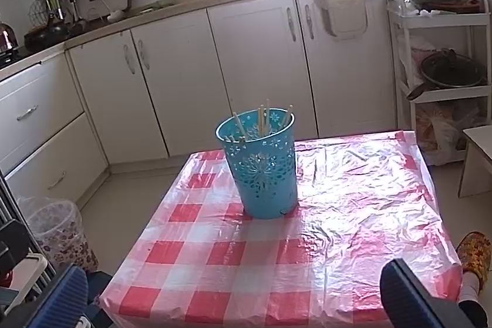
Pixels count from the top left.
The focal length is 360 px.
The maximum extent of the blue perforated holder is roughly 20 centimeters.
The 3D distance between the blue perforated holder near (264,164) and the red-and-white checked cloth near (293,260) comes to 15 centimeters.
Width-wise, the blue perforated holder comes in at 12 centimeters.
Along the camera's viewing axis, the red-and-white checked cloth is 52 centimeters out.
